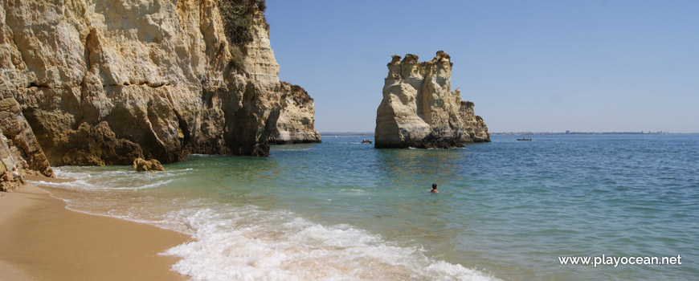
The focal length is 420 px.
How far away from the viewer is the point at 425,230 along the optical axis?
739 centimetres

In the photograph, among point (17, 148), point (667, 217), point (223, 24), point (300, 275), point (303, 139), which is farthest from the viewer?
point (303, 139)

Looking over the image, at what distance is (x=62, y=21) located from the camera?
14641 mm

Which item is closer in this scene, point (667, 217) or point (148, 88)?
point (667, 217)

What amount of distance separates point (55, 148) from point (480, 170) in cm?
1694

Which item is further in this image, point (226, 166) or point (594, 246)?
point (226, 166)

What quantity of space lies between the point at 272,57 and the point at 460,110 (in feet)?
155

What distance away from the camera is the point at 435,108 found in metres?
42.7

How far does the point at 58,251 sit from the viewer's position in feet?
16.8

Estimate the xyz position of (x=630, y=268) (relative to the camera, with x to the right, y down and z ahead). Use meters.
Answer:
(3.63, 1.66, 5.47)

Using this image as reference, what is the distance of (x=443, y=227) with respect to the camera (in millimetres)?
7633

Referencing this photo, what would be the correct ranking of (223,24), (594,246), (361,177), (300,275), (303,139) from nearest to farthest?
(300,275) → (594,246) → (361,177) → (223,24) → (303,139)

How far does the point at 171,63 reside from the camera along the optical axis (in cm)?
1903

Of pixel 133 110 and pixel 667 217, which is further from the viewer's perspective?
pixel 133 110

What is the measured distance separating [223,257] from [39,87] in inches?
513

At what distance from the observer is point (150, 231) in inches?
257

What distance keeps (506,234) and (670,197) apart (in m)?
6.65

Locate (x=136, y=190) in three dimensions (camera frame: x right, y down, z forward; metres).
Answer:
(-5.44, 1.28, 10.84)

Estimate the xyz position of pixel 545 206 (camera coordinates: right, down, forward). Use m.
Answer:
(4.53, 1.53, 9.80)

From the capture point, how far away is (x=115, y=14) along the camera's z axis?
55.3ft

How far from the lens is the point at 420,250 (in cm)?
614

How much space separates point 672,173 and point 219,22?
2220 centimetres

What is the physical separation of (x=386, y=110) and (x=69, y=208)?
34.0 m
